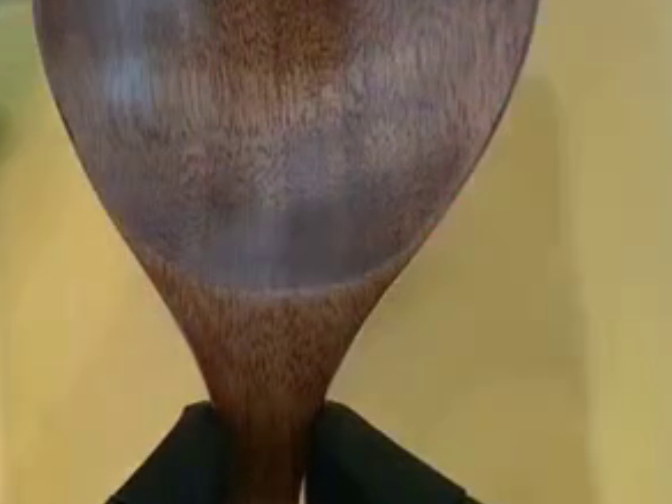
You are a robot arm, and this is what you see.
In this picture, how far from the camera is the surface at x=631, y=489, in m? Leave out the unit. 0.201
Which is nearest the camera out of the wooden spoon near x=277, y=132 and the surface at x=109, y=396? wooden spoon near x=277, y=132
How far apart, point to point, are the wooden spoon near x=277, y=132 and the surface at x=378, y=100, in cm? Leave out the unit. 1.2
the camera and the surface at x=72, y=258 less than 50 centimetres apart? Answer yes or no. Yes.
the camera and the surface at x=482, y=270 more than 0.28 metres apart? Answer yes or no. No.
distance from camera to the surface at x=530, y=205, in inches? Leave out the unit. 8.3
